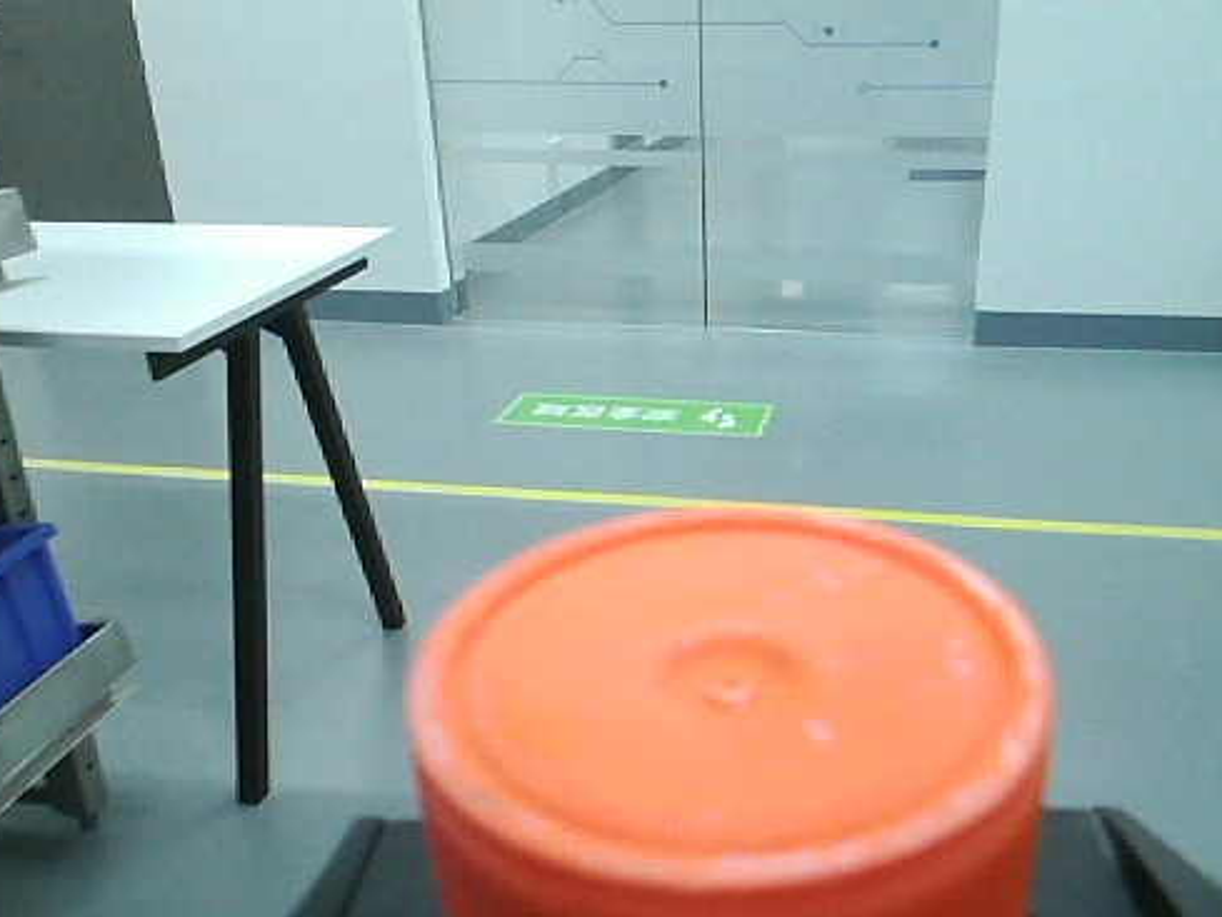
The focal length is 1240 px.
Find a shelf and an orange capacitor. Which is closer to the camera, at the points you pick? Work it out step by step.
Shelf: at (11, 735), depth ≈ 139.3 cm
Orange capacitor: at (728, 753), depth ≈ 7.9 cm
Depths: 7.9 < 139.3
Closer: orange capacitor
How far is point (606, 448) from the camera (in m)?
3.17
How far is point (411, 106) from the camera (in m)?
4.07
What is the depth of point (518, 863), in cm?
7.4
